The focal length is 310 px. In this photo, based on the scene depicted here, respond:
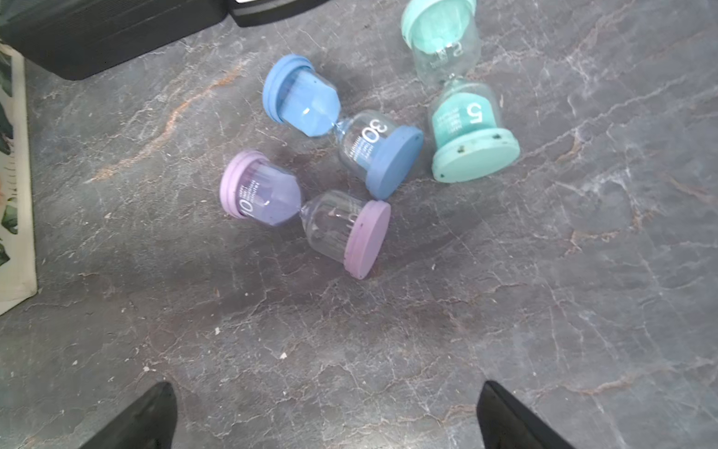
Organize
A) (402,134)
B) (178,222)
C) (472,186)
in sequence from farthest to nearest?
1. (178,222)
2. (472,186)
3. (402,134)

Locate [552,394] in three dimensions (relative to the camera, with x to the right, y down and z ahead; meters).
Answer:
(0.099, 0.082, 0.170)

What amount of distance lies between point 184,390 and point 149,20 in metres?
0.28

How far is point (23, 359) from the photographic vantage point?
9.28 inches

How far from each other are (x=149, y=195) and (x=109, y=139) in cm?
7.7

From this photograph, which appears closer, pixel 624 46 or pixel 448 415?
pixel 448 415

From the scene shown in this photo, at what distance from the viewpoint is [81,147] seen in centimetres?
27.1

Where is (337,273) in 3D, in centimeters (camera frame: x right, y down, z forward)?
(-1.5, 3.0, 20.3)

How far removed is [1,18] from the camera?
0.755 feet

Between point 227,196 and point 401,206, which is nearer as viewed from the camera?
point 227,196

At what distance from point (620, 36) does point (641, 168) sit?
0.08m

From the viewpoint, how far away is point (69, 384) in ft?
0.73

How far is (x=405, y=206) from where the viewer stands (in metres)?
0.20

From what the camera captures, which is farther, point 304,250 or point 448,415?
point 304,250

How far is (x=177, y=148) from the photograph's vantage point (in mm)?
249

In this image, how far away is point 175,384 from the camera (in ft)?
0.68

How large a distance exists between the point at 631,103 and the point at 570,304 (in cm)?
11.2

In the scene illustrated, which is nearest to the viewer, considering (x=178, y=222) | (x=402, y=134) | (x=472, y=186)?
(x=402, y=134)

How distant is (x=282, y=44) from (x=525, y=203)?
0.21 meters

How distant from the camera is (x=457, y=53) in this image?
0.21 meters

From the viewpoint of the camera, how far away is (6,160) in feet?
0.86

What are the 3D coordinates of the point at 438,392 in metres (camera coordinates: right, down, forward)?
(0.044, 0.088, 0.179)

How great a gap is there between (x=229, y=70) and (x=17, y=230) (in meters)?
0.24
